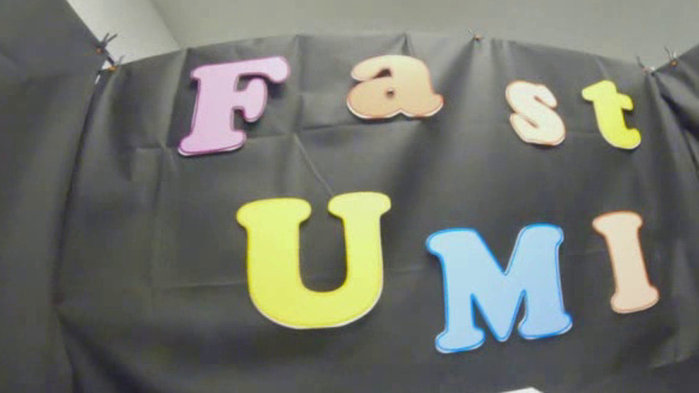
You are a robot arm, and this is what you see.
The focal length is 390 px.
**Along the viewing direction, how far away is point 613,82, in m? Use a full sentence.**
Measured from the camera, point 613,82 is 1.096 meters away.

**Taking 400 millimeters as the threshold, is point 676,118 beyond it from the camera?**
Yes.

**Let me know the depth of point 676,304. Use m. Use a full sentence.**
Point 676,304 has a depth from the camera of 0.756 meters.

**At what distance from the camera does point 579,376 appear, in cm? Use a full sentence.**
Point 579,376 is at a depth of 71.6 centimeters.

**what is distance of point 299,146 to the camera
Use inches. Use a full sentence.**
The distance from the camera to point 299,146 is 37.9 inches.

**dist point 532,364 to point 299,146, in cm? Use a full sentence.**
The distance separating point 532,364 and point 299,146 is roughly 83.3 centimeters.

